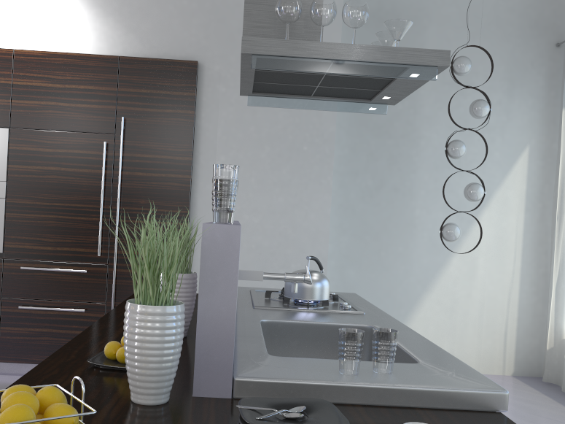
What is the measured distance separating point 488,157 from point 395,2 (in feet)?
5.43

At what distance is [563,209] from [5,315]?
475 centimetres

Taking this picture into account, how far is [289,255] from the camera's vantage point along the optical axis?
507 cm

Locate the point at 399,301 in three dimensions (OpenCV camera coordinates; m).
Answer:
(1.08, 0.83, 6.00)

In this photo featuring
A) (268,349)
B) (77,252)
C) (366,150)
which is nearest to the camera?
(268,349)

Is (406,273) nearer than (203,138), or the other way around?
(203,138)

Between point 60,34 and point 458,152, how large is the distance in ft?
10.7

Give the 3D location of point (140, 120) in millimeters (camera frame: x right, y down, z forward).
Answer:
(-1091, -698, 4938)

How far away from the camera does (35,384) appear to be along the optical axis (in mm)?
1651

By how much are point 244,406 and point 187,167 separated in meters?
3.67

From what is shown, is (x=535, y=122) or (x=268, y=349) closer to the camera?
(x=268, y=349)

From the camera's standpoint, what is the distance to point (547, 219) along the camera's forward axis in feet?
20.0

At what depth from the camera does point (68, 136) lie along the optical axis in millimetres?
4896

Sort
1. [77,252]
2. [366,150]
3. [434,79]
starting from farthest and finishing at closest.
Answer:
[366,150], [77,252], [434,79]

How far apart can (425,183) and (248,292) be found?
2.97 metres

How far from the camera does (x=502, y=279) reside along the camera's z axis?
239 inches

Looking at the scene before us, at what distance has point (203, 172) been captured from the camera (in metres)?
5.03

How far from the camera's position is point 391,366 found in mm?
1803

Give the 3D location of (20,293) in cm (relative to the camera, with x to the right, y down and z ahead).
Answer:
(-201, 62, 486)

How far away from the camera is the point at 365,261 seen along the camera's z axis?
599 cm

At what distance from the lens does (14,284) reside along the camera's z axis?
15.9 ft

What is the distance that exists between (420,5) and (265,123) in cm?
208
